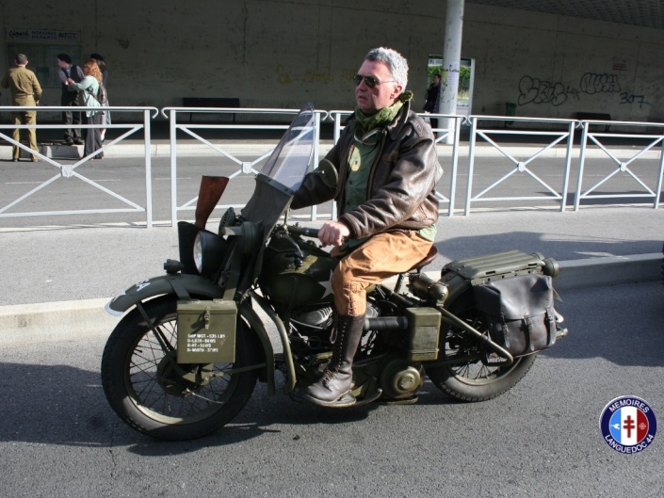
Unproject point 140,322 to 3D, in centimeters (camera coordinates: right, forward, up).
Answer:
(-93, 338, -36)

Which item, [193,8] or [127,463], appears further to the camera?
[193,8]

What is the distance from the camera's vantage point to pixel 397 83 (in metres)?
3.50

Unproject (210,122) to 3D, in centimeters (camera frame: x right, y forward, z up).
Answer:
(-392, 2238, 407)

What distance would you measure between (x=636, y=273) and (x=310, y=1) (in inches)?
759

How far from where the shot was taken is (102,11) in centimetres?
2116

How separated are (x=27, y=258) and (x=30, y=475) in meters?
3.42

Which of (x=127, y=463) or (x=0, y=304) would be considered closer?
(x=127, y=463)

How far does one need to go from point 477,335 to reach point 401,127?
1227 mm

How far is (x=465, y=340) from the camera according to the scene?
157 inches

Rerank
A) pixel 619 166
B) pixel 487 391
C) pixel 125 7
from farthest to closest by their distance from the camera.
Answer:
pixel 125 7 > pixel 619 166 > pixel 487 391

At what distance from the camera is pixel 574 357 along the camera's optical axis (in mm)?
4891

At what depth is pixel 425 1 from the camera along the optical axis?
83.9 ft

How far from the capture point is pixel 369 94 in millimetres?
3470

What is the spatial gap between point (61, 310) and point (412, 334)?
2580 millimetres

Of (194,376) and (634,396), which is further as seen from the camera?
(634,396)

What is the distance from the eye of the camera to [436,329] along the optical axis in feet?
12.1

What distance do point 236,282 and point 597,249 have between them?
518 cm

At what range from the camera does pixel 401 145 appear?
11.5 feet

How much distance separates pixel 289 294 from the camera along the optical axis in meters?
3.46

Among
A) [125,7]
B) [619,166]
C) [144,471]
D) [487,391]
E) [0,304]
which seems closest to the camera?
[144,471]

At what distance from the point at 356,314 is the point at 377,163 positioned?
80 centimetres

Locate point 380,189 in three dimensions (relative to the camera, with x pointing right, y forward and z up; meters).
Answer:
(0.24, 3.40, 0.29)
